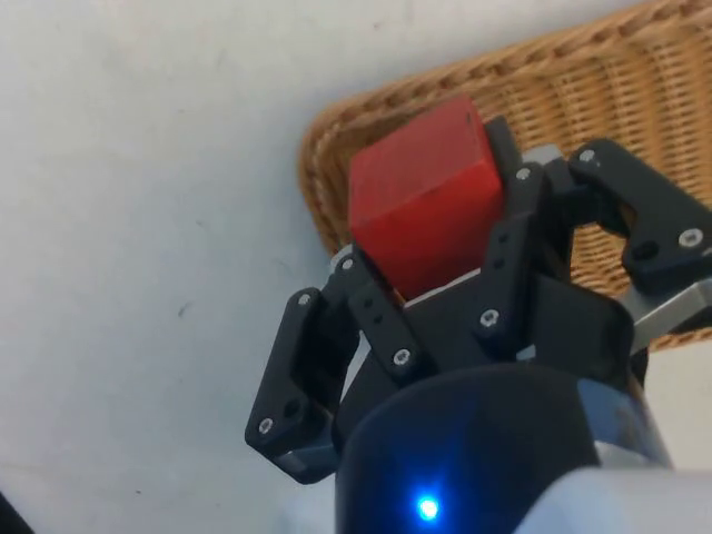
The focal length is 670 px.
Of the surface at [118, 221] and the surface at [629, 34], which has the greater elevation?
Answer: the surface at [629, 34]
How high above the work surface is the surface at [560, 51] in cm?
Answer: 5.6cm
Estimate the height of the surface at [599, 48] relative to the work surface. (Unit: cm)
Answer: 5.5cm
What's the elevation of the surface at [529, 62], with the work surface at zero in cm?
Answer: 5.6cm
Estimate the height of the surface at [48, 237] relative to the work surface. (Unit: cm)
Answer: 0.0cm
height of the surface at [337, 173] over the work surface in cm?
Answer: 5.1cm
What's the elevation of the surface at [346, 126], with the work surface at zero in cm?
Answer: 6.1cm
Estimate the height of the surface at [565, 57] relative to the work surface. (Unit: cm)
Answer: 5.6cm
